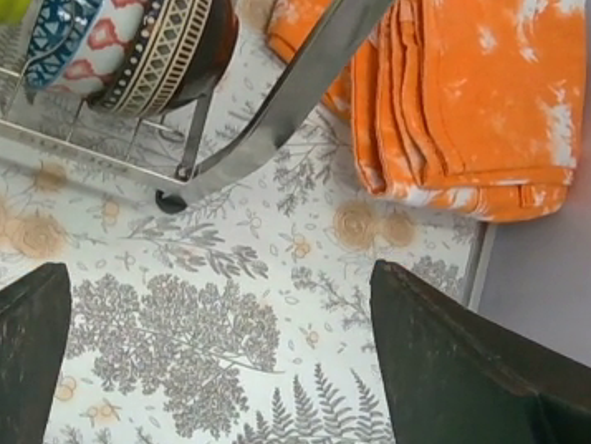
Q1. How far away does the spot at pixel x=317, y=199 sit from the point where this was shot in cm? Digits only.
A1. 50.3

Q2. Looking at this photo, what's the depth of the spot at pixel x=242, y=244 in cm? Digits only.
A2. 46.9

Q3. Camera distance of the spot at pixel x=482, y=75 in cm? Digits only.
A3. 51.0

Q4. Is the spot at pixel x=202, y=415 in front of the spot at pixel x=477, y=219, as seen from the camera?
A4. Yep.

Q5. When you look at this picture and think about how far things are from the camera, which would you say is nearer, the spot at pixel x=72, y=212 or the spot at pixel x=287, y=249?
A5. spot at pixel x=72, y=212

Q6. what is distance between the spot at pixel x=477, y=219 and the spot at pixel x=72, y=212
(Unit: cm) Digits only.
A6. 30.7

